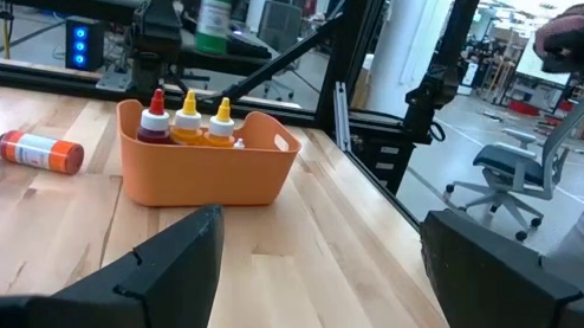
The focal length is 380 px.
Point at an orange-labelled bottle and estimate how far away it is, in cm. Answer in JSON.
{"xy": [34, 150], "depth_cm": 42.6}
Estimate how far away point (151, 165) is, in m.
0.40
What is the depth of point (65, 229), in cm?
36.8
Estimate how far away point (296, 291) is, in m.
0.36
